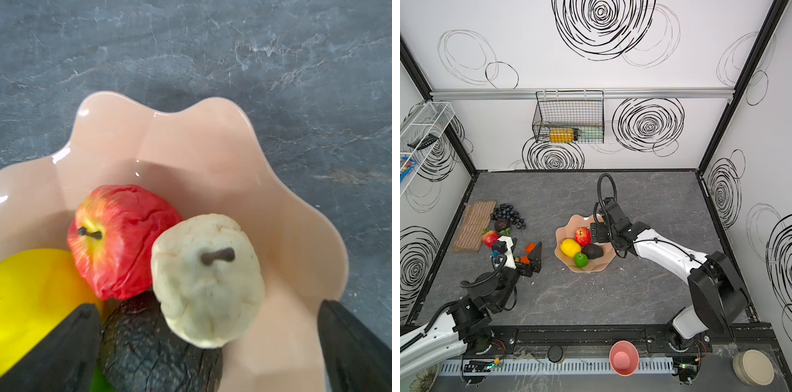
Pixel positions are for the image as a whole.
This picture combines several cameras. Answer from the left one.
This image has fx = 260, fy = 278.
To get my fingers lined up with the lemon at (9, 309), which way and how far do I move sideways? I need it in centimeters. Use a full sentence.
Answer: Lining my fingers up with the lemon at (9, 309) takes a sideways move of 10.9 centimeters left.
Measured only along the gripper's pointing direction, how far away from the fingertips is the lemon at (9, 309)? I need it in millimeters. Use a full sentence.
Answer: In the gripper's forward direction, the gap from the tips to the lemon at (9, 309) measures 34 millimeters.
